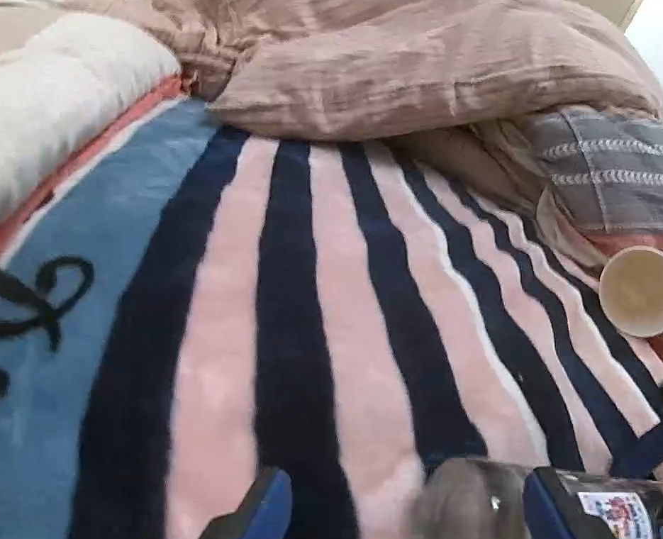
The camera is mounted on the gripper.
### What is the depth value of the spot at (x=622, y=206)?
17 inches

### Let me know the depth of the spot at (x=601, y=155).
17 inches

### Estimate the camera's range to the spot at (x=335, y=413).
7 inches

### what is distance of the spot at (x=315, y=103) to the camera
17 inches

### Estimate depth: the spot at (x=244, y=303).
8 inches

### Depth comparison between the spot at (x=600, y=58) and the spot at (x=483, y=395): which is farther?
the spot at (x=600, y=58)

